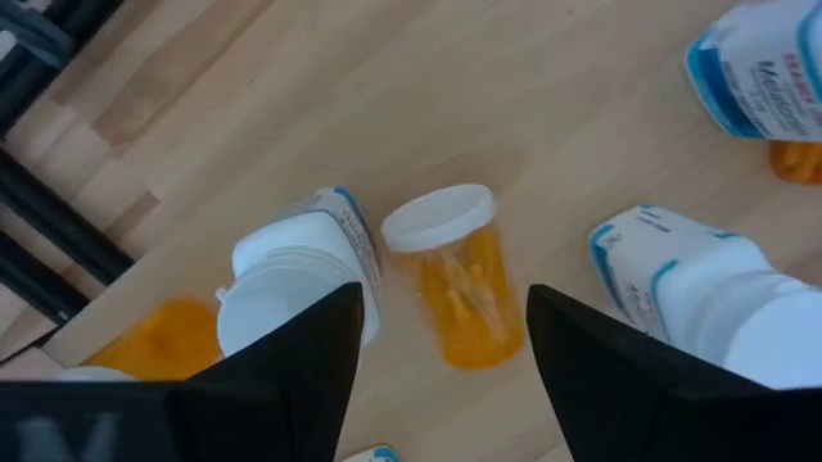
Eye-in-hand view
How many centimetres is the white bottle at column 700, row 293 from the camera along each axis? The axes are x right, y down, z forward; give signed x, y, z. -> (9.3, 1.9, 13.4)
